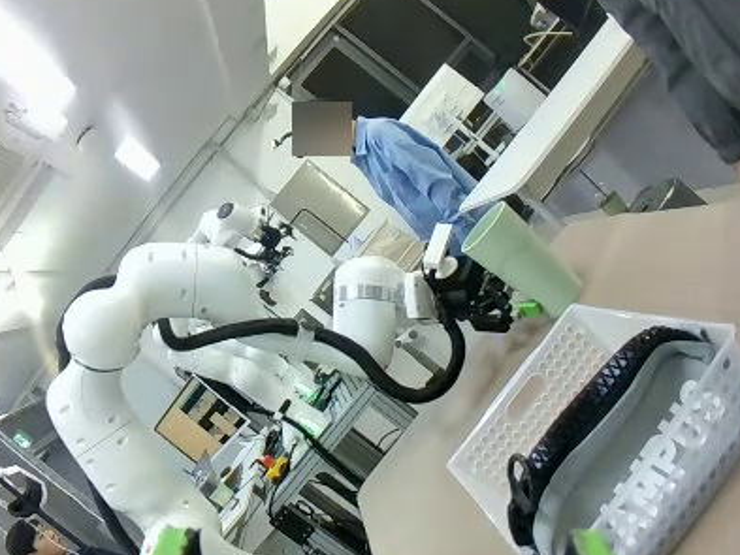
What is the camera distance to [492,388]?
0.93m

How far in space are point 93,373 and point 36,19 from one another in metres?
2.05

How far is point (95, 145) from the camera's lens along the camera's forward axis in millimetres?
3549

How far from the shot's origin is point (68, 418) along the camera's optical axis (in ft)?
2.64

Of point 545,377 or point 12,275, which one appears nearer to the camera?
point 545,377

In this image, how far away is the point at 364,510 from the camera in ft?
3.33

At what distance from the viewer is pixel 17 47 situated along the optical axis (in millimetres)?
2283

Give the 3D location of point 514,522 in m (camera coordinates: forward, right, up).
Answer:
(0.437, 0.101, -0.166)

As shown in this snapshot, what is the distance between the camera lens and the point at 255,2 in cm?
419.2

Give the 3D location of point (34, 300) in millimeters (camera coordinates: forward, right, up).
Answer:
(4203, -2257, -125)

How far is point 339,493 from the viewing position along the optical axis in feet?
8.24

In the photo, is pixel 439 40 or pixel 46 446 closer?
pixel 46 446

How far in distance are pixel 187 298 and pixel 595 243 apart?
1.936 feet

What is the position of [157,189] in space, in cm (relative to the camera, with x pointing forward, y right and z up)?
(507.5, -164.3, 70.4)

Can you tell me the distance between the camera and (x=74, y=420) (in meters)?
0.80

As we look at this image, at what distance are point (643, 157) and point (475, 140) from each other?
183.5 centimetres

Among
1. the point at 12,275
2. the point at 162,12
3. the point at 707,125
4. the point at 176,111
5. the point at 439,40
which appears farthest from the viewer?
the point at 439,40

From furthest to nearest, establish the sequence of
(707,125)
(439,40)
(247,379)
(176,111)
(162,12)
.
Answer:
(439,40) → (176,111) → (162,12) → (247,379) → (707,125)

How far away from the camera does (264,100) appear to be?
18.049ft

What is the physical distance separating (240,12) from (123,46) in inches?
47.89

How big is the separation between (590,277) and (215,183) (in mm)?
4955

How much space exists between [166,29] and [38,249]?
1.52 m

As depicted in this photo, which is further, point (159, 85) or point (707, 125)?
point (159, 85)
